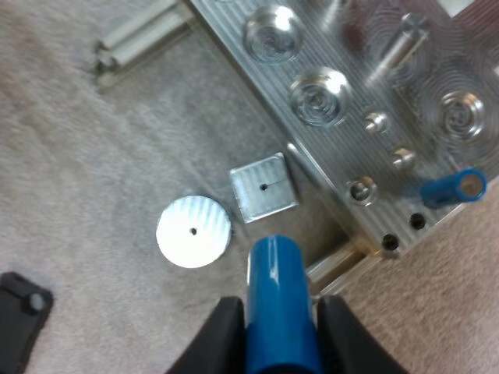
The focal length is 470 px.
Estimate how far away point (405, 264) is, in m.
0.36
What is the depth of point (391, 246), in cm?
30.0
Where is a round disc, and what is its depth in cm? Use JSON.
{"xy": [192, 233], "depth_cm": 32.6}
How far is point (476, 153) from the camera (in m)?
0.31
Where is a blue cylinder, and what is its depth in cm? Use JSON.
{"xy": [465, 186], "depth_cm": 26.0}
